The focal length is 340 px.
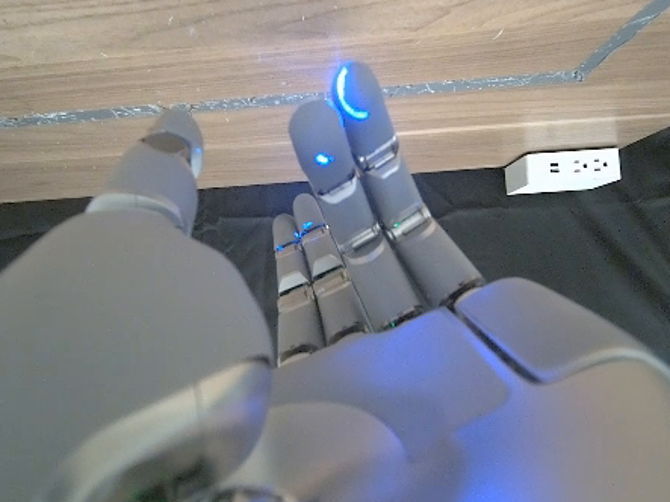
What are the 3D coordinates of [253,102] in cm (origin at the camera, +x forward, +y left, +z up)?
(31.3, 7.4, 12.5)

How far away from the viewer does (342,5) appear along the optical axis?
209mm

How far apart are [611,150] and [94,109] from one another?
2.112 feet

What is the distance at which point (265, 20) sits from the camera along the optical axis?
21.7cm

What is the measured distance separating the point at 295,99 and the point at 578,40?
22.7 centimetres

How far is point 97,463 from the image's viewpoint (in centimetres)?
4.1

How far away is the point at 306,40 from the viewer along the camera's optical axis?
0.238m

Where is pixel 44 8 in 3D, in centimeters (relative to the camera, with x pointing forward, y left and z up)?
(19.9, 16.6, 12.8)

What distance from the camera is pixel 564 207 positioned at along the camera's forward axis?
553mm

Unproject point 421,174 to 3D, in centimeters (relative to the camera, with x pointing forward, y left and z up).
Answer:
(57.1, -14.6, 11.8)

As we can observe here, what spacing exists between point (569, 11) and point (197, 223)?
0.529m

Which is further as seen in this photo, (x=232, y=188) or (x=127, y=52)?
(x=232, y=188)

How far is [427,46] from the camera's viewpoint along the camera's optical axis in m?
0.250

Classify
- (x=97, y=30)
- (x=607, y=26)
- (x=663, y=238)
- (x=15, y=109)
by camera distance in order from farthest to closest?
(x=663, y=238) > (x=15, y=109) > (x=607, y=26) > (x=97, y=30)

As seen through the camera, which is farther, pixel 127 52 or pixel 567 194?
pixel 567 194

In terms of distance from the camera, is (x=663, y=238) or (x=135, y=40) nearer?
(x=135, y=40)

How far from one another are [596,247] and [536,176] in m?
0.161

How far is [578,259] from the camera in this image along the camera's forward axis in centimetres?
53.9

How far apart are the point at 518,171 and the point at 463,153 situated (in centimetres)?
11.1

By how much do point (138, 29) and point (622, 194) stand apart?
0.659 metres

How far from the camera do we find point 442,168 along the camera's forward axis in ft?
1.798

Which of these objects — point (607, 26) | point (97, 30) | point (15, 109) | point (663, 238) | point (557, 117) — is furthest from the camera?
point (663, 238)

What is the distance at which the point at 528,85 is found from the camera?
314 mm
